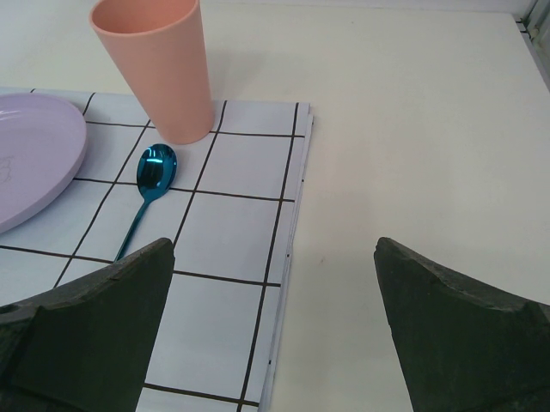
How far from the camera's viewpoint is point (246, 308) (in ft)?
0.822

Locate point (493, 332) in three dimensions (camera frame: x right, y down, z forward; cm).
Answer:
(4.5, 2.6, 6.9)

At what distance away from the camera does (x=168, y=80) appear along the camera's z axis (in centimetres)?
28.3

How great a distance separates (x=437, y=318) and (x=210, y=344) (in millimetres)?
183

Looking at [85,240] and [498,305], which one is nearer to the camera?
[498,305]

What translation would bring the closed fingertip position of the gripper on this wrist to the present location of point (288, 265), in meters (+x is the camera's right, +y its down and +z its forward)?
(0.010, 0.031, 0.120)

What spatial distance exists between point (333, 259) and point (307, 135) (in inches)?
5.68

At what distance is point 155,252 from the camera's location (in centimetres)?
12.6

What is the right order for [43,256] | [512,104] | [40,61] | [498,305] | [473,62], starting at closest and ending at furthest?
1. [498,305]
2. [43,256]
3. [512,104]
4. [473,62]
5. [40,61]

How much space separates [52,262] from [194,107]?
0.605 ft

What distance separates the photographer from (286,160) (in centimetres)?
33.7

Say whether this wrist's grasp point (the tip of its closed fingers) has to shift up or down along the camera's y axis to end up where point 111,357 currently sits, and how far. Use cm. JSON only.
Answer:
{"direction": "down", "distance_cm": 2.5}

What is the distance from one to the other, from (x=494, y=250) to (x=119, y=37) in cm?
33.6

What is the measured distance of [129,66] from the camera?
270mm

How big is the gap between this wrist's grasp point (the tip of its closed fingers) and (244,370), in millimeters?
123

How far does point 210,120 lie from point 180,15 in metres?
0.102

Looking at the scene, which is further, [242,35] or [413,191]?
[242,35]

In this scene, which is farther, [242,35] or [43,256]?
[242,35]

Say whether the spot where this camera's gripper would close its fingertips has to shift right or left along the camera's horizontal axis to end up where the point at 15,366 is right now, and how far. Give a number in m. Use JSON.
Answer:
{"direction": "left", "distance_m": 0.044}

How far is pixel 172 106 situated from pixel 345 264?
0.210 metres

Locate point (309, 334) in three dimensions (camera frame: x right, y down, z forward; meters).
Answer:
(0.023, 0.091, 0.239)

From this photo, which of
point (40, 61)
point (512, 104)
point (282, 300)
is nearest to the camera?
point (282, 300)

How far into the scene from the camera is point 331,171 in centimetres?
32.7

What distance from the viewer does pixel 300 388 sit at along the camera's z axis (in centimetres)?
21.9

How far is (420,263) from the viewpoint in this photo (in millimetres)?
109

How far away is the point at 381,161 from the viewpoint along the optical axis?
33.2 centimetres

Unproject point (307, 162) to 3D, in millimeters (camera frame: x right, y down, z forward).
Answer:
(29, -43, 336)
